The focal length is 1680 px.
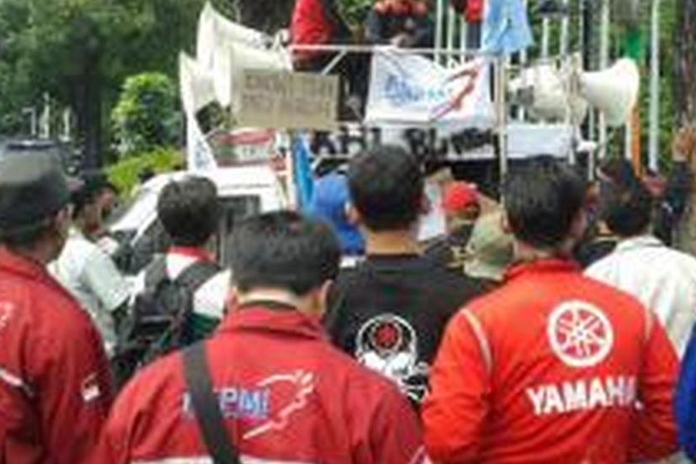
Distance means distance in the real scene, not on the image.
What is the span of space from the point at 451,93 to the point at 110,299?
3.78 metres

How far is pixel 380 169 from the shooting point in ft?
14.7

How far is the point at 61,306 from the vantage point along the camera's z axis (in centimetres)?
439

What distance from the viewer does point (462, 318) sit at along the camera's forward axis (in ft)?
13.6

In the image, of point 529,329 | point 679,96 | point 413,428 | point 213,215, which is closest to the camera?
point 413,428

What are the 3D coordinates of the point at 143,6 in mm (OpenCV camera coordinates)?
(-5679, -6271, 46832)

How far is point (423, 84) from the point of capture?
34.2ft

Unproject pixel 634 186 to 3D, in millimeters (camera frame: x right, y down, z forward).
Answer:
(1135, -179, 6620)

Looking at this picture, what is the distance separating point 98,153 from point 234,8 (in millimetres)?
31959

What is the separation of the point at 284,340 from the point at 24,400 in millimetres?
1163

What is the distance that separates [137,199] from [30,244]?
886 centimetres

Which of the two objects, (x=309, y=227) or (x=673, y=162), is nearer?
(x=309, y=227)

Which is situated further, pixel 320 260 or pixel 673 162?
pixel 673 162

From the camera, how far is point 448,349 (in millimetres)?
4144

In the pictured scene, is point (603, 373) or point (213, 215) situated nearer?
point (603, 373)

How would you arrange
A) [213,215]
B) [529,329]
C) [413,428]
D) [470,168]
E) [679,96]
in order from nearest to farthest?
[413,428]
[529,329]
[213,215]
[679,96]
[470,168]

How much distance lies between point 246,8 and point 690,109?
824cm

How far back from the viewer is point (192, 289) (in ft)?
19.0

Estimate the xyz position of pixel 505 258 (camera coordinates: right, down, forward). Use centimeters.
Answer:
(54, 9, 571)

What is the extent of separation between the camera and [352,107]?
420 inches

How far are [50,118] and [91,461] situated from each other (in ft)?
198

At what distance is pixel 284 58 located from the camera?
1030 centimetres

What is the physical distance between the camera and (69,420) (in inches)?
169
